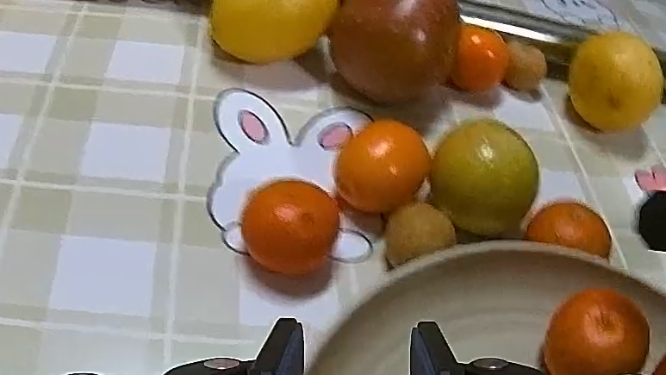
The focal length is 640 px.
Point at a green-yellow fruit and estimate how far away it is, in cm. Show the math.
Location: (484, 175)
Opposite edges: (433, 153), (532, 202)
Apparent size = √((532 - 433)² + (202 - 153)²) = 110 px
Real size ≈ 4.4 cm
Distance = focal length × real size / apparent size = 640 × 4.4 / 110 = 25.6 cm
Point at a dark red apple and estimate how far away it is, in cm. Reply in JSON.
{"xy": [394, 37], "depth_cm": 27.7}
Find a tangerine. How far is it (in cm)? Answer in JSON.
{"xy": [596, 339], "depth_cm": 19.7}
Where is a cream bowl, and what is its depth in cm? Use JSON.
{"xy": [452, 290], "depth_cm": 21.7}
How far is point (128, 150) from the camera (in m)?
0.248
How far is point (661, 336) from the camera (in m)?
0.225
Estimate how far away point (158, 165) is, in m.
0.247
